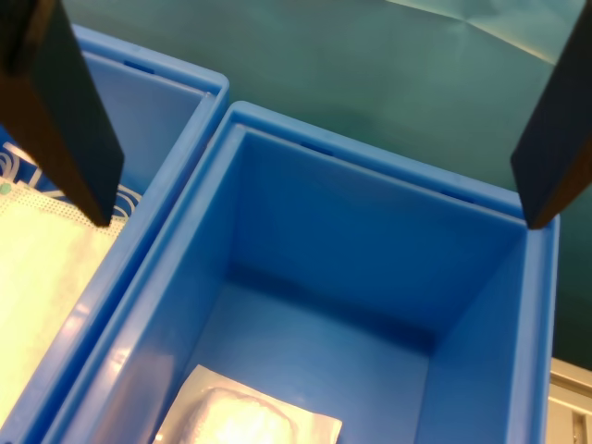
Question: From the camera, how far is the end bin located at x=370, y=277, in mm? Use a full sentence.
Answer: The distance between the lens and the end bin located at x=370, y=277 is 331 mm.

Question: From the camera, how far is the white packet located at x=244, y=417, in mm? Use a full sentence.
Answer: The distance between the lens and the white packet located at x=244, y=417 is 271 mm.

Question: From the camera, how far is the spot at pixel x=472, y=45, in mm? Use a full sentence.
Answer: The distance between the lens and the spot at pixel x=472, y=45 is 331 mm.

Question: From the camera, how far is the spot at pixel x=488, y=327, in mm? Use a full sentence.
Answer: The distance between the lens and the spot at pixel x=488, y=327 is 264 mm.

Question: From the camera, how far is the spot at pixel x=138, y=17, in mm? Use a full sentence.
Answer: The distance between the lens and the spot at pixel x=138, y=17 is 408 mm.

